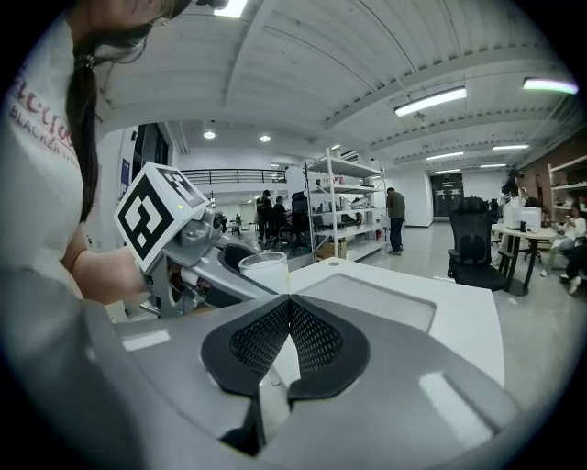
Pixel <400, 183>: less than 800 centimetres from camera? Yes
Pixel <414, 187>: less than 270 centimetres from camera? No
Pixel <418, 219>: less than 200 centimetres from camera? No
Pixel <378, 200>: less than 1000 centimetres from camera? Yes
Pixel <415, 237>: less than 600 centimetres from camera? Yes
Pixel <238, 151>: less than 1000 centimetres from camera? Yes
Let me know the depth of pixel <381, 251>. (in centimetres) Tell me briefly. Roughly 224 centimetres.
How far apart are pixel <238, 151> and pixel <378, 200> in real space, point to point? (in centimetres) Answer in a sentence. They're about 588 centimetres apart.
